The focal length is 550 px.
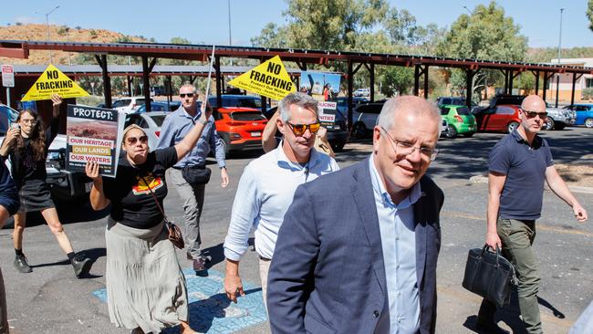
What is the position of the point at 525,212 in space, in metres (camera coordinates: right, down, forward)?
(1.83, 0.36, 4.35)

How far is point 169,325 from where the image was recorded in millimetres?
4281

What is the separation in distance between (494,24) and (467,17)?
317 centimetres

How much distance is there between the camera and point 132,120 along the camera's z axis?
16.4 meters

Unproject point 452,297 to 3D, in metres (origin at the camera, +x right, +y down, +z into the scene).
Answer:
(1.53, 1.29, 5.38)

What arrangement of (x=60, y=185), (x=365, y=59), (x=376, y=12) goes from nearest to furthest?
(x=60, y=185)
(x=365, y=59)
(x=376, y=12)

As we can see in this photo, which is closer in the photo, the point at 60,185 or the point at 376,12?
the point at 60,185

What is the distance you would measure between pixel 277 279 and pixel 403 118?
2.60 ft

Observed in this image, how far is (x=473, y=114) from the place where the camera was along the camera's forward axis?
92.6ft

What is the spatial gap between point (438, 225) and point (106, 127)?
2.87m

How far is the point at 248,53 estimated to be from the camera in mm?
21016

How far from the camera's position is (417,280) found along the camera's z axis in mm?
2152

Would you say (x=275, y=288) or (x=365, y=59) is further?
(x=365, y=59)

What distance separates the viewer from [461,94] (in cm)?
6322

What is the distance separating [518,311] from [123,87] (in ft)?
254

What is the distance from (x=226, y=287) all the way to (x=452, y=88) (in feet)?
214

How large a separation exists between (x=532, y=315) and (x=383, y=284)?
8.93 ft

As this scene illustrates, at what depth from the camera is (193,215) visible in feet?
19.9

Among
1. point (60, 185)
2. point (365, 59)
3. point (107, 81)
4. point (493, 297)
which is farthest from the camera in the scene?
point (365, 59)

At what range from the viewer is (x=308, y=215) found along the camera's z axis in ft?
6.70

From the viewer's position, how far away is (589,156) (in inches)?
663

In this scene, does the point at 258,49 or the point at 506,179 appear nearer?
the point at 506,179

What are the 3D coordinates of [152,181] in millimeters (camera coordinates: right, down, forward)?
(-1153, 113, 4383)
